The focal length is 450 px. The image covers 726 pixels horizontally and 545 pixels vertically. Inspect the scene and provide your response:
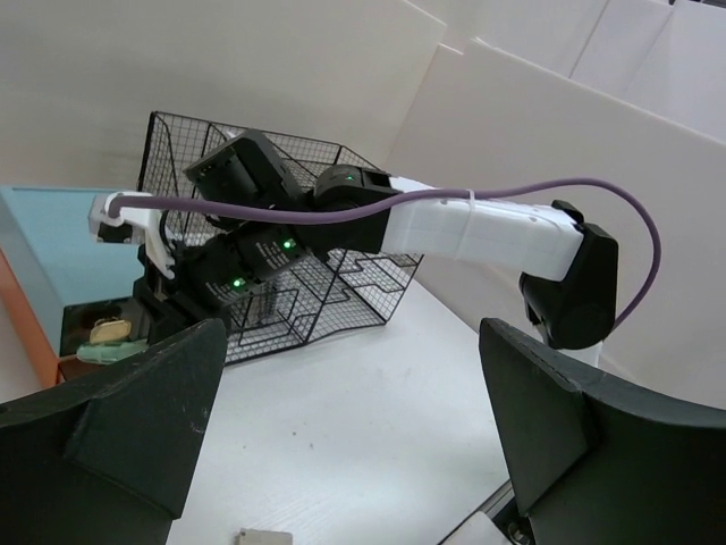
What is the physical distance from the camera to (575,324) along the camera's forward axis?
420 millimetres

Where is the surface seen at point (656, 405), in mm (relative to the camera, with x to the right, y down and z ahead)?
(48, 21, 73)

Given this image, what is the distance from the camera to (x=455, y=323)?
1024 mm

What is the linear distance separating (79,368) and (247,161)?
0.983 feet

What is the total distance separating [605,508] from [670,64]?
2.215 m

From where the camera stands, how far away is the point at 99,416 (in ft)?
0.260

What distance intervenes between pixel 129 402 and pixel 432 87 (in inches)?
43.40

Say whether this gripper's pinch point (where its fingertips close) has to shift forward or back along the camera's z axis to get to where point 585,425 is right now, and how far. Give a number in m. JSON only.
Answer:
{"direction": "back", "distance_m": 0.073}

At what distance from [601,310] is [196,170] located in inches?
14.96

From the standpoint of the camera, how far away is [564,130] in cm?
87.3

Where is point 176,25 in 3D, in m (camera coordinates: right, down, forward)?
(-0.290, -0.386, 0.671)

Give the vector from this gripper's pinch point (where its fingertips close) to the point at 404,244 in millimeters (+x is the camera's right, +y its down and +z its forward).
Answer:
(38, -45, 230)

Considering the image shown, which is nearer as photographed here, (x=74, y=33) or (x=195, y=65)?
(x=74, y=33)

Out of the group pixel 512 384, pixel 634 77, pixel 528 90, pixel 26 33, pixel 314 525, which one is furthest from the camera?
pixel 634 77

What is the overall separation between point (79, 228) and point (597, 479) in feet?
1.914

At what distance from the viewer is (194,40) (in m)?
0.699

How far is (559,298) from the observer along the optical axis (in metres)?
0.412

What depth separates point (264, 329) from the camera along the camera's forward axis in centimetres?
72.6

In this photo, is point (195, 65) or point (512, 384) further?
point (195, 65)

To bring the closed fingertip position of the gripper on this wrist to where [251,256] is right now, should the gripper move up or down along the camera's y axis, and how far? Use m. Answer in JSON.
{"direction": "up", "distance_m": 0.036}

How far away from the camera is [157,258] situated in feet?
1.198

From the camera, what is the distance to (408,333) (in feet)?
2.964

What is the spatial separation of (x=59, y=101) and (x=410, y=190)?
57.0 cm

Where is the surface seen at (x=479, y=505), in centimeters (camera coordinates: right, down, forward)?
(15.5, 31.1, 60.4)

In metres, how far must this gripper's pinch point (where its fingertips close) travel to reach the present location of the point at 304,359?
0.580

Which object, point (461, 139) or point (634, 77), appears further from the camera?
point (634, 77)

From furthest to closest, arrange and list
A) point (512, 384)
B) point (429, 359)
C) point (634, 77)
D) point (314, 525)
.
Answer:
1. point (634, 77)
2. point (429, 359)
3. point (314, 525)
4. point (512, 384)
